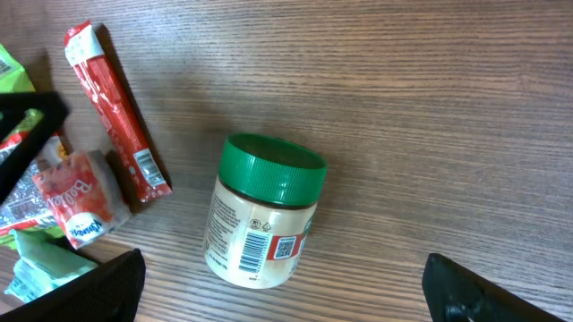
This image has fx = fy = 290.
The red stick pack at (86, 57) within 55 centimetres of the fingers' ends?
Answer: yep
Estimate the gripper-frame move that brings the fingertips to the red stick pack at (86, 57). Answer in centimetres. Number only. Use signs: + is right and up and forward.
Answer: -16.0, 5.0, 17.1
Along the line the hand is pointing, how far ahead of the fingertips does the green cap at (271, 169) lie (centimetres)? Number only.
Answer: 6.6
